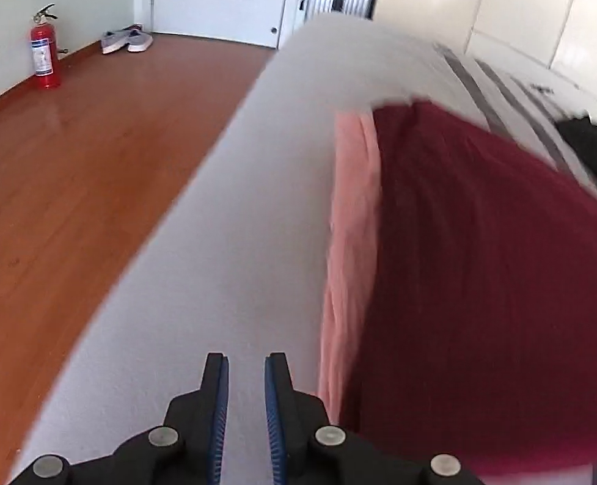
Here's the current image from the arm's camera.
| camera-to-pixel (139, 156) distance | 101.8 cm. |
| pixel (150, 317) distance from viewpoint | 15.5 cm. |
| pixel (7, 449) depth | 41.8 cm. |
| true distance pixel (7, 449) to pixel (447, 469) | 69.1 cm. |
| pixel (402, 39) → pixel (139, 156) length | 78.6 cm. |
| camera range to pixel (552, 260) | 18.1 cm. |
